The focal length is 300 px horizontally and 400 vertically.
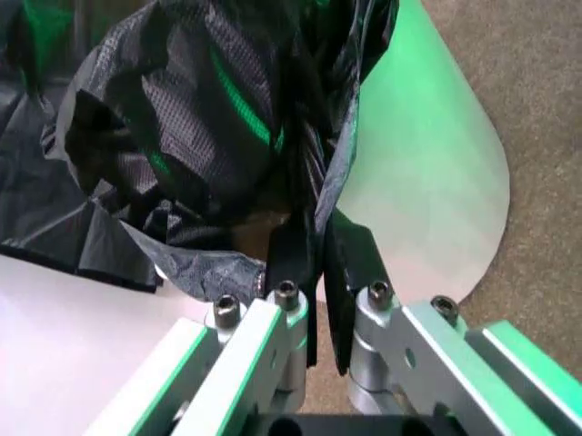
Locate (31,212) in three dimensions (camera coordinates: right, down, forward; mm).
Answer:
(-342, -11, 390)

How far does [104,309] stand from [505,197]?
527mm

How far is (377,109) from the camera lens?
178mm

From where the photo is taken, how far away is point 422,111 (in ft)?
0.667

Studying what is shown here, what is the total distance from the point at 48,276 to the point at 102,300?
0.072 metres

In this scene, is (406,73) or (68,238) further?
(68,238)

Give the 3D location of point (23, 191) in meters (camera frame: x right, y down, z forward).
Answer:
(-0.353, -0.032, 0.390)

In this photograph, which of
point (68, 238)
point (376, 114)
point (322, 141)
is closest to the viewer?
point (322, 141)

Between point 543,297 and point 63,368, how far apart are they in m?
0.555

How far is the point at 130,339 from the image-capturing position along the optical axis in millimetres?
457

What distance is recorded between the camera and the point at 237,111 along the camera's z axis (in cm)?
11.4

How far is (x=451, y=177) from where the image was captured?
228 millimetres

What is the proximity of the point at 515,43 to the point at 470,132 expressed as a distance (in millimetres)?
149

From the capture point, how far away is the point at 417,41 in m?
0.200

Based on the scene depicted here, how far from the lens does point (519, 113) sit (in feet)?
0.985

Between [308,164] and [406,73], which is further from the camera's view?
[406,73]

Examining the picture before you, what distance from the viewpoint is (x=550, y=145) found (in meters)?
0.272
